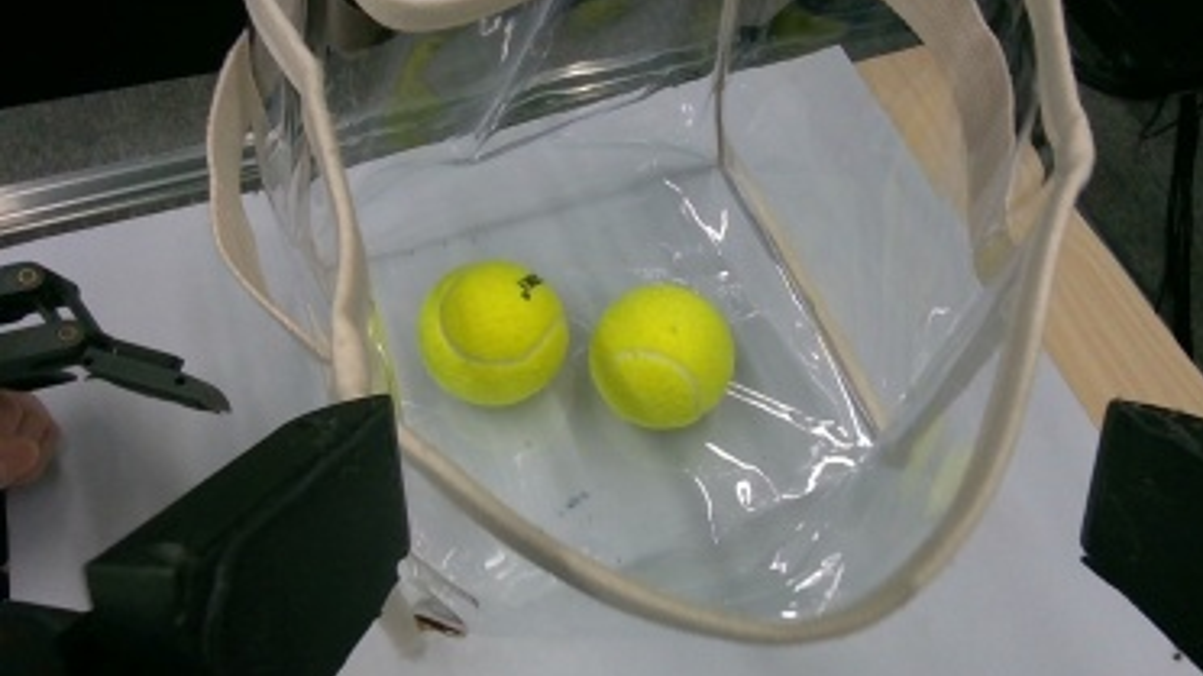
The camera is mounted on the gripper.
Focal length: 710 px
Prompt: For a 10 centimetres opening, is the tennis ball @ (493,318) narrow enough?
Response: yep

Prompt: Estimate the distance from the camera to the bag @ (622,137). Use cm.
Response: about 41.8 centimetres

Prompt: How much distance separates the camera from the tennis ball @ (493,318)? Use cm.
Response: about 30.3 centimetres

